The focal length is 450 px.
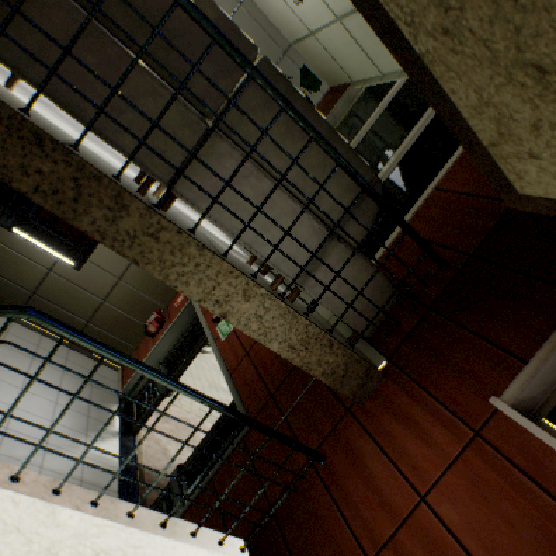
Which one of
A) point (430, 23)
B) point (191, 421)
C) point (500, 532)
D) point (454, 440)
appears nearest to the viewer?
point (500, 532)

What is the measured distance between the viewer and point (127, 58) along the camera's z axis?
259cm

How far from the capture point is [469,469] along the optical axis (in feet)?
7.73

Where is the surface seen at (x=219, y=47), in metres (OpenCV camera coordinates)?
(-0.31, -1.25, 2.64)

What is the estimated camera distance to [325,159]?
308cm

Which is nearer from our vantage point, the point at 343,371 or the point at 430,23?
the point at 430,23

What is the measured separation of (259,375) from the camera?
4.74m

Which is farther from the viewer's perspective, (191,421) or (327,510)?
(191,421)

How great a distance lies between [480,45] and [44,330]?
27.3 feet

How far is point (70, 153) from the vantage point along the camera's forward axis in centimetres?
232

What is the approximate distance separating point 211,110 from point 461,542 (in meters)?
2.73

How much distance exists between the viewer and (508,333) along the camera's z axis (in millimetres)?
2682

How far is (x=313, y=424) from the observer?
3601 mm

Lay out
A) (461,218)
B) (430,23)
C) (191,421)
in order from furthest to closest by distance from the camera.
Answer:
(191,421), (461,218), (430,23)

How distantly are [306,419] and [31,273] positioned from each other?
6363mm

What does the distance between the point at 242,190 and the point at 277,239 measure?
400 millimetres

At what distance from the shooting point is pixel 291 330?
2.94 metres

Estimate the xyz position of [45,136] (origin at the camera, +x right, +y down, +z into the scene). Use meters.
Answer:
(-1.07, -0.64, 2.27)

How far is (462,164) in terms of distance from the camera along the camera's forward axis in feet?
13.4

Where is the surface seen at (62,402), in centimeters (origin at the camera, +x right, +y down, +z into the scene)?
(-322, 191, 688)

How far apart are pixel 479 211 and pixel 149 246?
2.55m

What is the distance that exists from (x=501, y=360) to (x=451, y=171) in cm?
215

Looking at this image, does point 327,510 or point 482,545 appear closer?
point 482,545
